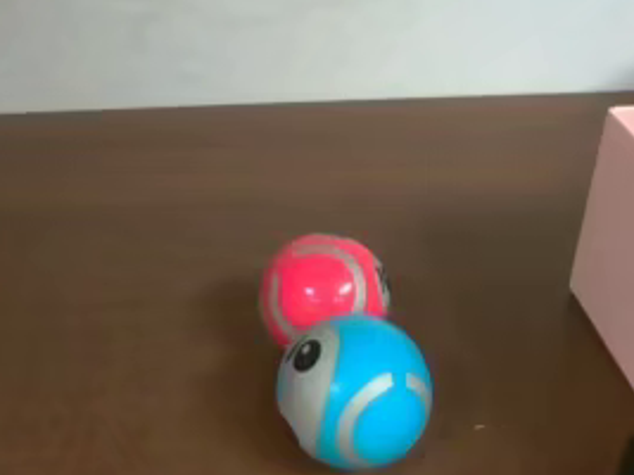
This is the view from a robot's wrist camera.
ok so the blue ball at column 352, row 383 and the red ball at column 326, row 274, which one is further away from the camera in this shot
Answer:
The red ball.
